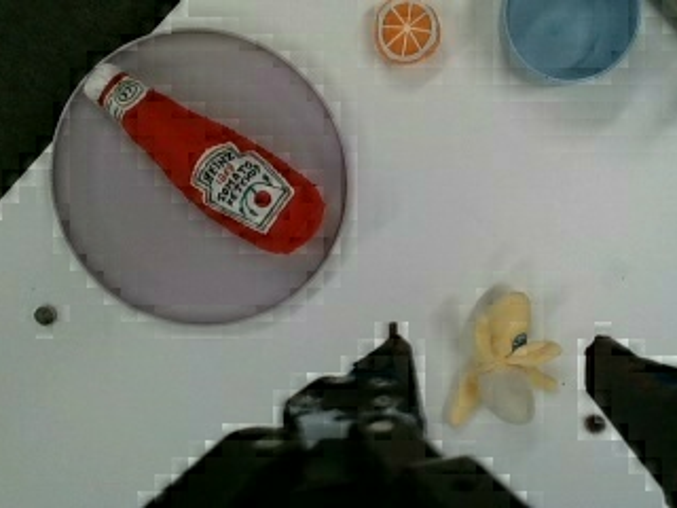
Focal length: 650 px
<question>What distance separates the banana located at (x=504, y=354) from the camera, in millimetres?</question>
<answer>565 millimetres</answer>
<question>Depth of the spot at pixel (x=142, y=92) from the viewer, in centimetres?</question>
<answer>55.3 centimetres</answer>
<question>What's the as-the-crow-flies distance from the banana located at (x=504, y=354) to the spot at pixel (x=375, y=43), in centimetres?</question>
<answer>29.9 centimetres</answer>
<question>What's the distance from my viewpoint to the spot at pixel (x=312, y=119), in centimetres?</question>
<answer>57.3 centimetres</answer>
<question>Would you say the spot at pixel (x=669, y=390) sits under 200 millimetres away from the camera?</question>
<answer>yes</answer>
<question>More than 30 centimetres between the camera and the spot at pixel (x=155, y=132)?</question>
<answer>yes</answer>
